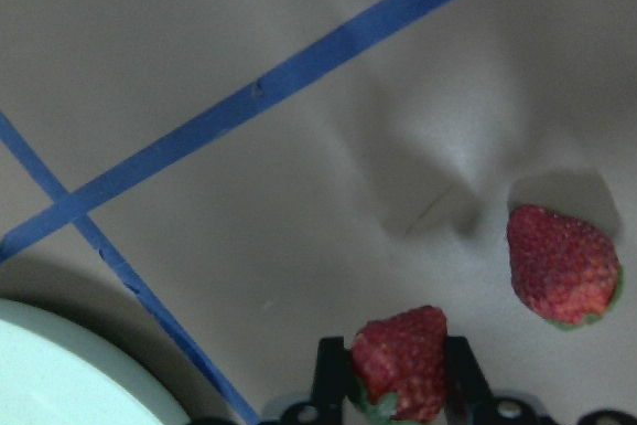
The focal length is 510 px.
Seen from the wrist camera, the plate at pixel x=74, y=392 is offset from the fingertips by 14.9 cm to the left.
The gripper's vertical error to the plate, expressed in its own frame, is 5.2 cm down.
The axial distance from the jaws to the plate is 8.1 cm.
